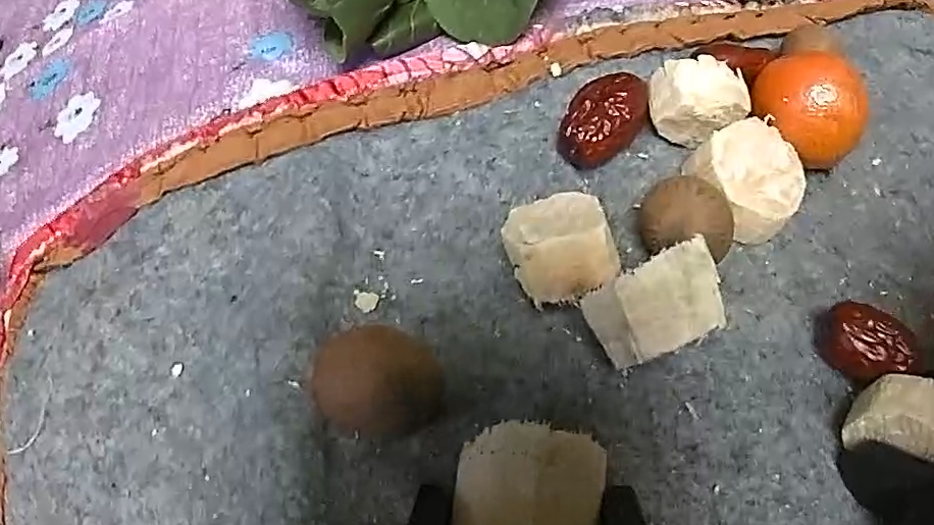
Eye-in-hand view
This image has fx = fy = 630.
Operator: If a vertical crop line were drawn between the brown round fruit near x=376, y=379 and the pale cane chunk near x=529, y=515, which side, left or right, should you keep to retain the pale cane chunk near x=529, y=515?
A) left B) right
Robot: B
Operator: If the pale cane chunk near x=529, y=515 is going to bump into the brown round fruit near x=376, y=379 by moving sideways, it has to move which way in the picture, left or right?
A) right B) left
Robot: B
Operator: Reading the photo as a north-up map, which of the pale cane chunk near x=529, y=515 or the brown round fruit near x=376, y=379 would you reach first when walking in from its northern edge?
A) the pale cane chunk B) the brown round fruit
Robot: B
